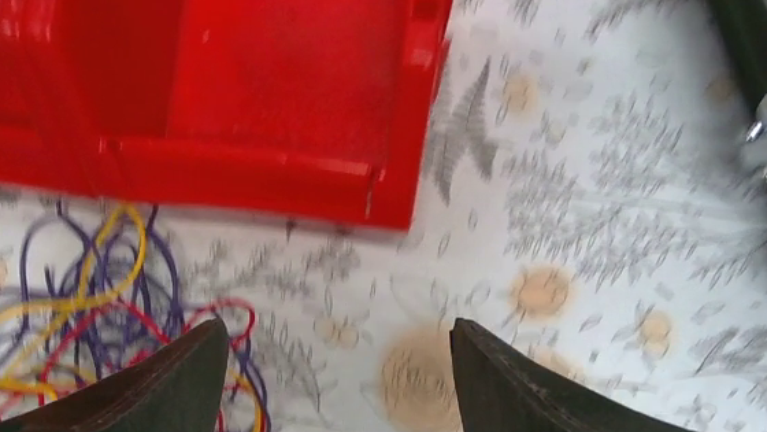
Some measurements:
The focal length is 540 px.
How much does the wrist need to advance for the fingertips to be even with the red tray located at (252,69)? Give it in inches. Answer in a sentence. In the gripper's forward direction, the gap from the tips to the red tray located at (252,69) measures 5 inches.
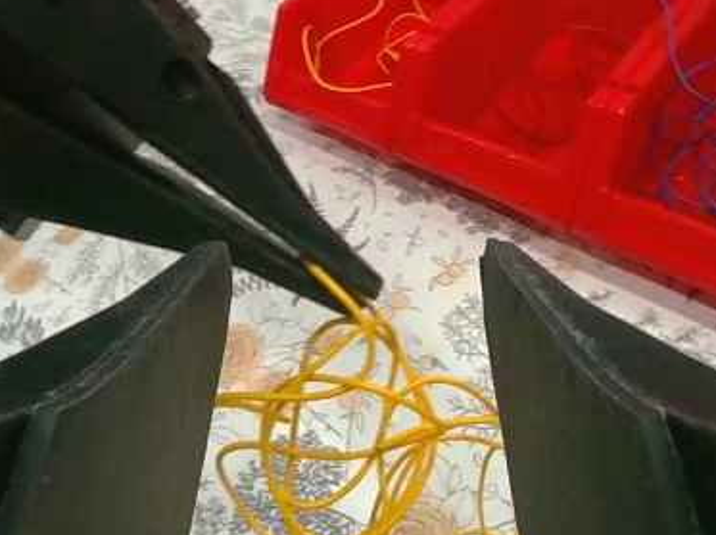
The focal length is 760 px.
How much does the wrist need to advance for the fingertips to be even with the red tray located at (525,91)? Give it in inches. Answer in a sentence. In the gripper's forward direction, the gap from the tips to the red tray located at (525,91) measures 11 inches.
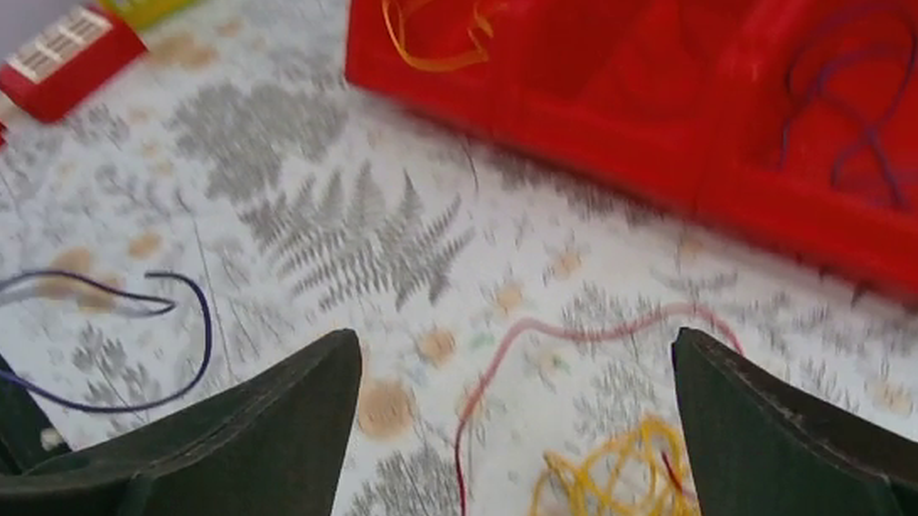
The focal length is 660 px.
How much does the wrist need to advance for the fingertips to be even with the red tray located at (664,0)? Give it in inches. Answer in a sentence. In the gripper's forward direction, the gap from the tips to the red tray located at (664,0) measures 13 inches.
